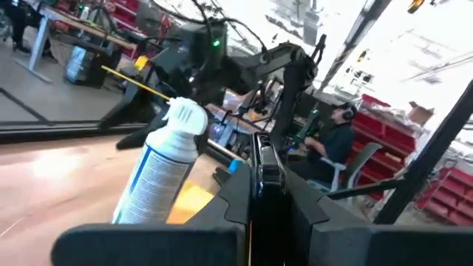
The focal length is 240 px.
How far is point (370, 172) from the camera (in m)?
3.485
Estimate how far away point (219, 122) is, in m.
2.478
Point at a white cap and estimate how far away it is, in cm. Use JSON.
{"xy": [186, 117], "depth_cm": 28.9}
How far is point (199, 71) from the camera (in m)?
0.358
